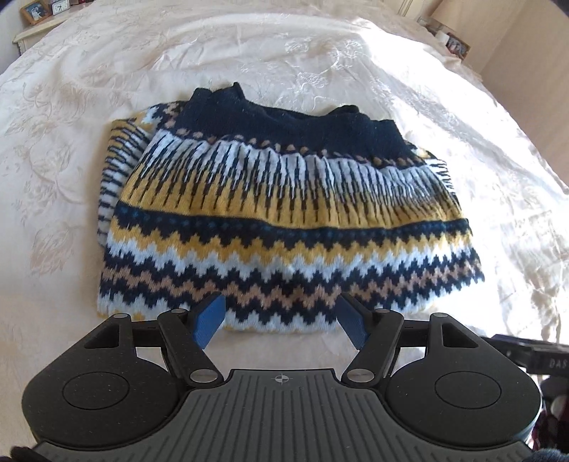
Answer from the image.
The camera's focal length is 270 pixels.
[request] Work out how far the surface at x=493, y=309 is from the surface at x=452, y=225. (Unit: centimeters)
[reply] 12.2 centimeters
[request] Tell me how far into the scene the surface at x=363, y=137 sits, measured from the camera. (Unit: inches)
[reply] 12.1 inches
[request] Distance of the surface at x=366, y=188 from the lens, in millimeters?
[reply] 266 millimeters
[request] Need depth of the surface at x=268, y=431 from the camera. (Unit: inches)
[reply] 1.7 inches
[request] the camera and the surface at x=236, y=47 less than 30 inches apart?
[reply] yes
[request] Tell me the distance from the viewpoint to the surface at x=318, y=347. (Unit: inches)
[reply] 7.3 inches
